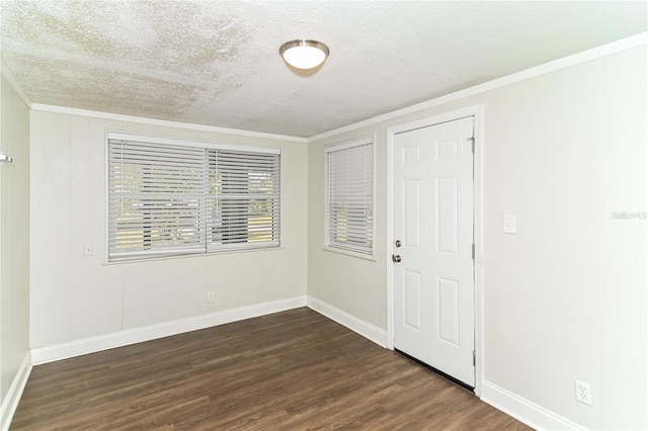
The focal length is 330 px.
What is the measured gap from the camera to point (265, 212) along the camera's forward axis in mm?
4453

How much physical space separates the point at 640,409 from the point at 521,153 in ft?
5.34

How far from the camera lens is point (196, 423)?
87.6 inches

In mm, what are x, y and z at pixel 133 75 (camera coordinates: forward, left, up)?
(2334, 1367, 1004)

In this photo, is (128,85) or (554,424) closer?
(554,424)

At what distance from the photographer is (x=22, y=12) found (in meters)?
1.56

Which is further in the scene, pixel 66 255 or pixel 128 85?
pixel 66 255

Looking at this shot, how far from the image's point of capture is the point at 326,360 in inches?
123

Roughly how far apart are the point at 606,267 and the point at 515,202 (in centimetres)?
65

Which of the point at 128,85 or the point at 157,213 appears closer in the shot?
the point at 128,85

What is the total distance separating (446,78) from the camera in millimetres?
2402

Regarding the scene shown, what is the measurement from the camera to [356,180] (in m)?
3.88

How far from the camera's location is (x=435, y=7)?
59.2 inches

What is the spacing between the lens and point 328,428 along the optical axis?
7.18 ft

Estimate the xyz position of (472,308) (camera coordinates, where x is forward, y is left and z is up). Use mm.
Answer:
(2643, -1203, -751)

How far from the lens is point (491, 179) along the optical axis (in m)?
2.50

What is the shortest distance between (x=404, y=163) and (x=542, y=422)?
7.41 ft

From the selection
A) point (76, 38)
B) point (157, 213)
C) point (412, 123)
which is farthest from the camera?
point (157, 213)

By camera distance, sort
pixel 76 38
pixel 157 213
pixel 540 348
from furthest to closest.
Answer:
1. pixel 157 213
2. pixel 540 348
3. pixel 76 38

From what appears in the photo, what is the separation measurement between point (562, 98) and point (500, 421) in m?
2.21

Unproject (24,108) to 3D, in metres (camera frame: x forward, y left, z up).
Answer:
(2.81, 2.58, 0.92)

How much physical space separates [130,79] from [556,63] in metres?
2.94

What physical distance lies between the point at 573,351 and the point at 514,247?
724mm
